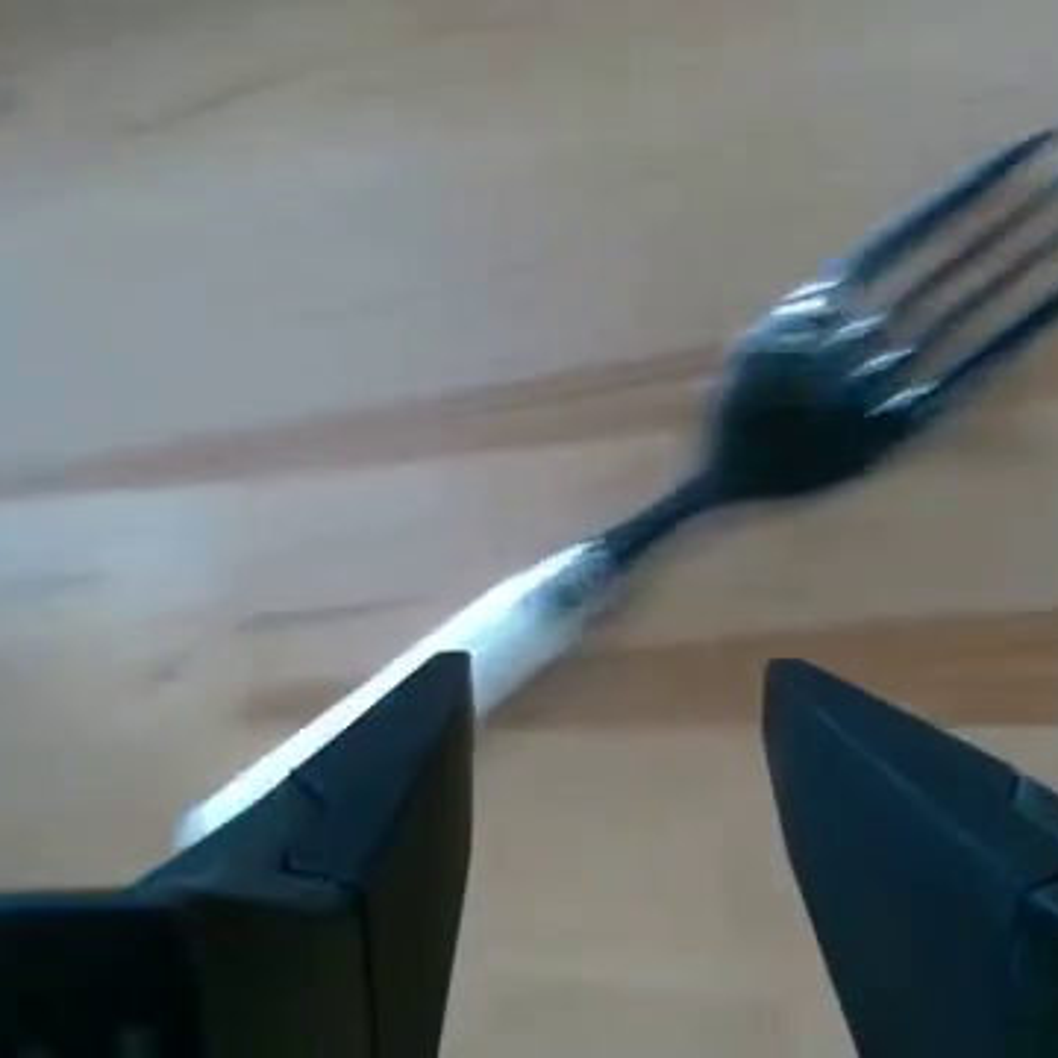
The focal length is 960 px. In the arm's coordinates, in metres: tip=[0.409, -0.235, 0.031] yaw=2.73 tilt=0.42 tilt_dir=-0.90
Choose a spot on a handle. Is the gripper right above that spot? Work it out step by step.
Handle: pixel (536, 601)
Spot straight below the gripper: (709, 622)
Error right in the picture ~ -0.025 m
Error up in the picture ~ 0.002 m
Picture right, in the arm's axes = (cos(yaw), sin(yaw)) = (cos(2.73), sin(2.73)) = (-0.916, 0.400)
Picture up, in the arm's axes = (-sin(yaw), cos(yaw)) = (-0.400, -0.916)
Move = error right * picture right + error up * picture up = -0.025 * (-0.916, 0.400) + 0.002 * (-0.400, -0.916) = (0.022, -0.012) m
New position = tip + move = (0.409, -0.235) + (0.022, -0.012) = (0.431, -0.247) m
Distance to move = sqrt(0.022**2 + (-0.012)**2) = 0.025 m
Lined up (within 0.02 m)? 0.025 >= 0.02, so no
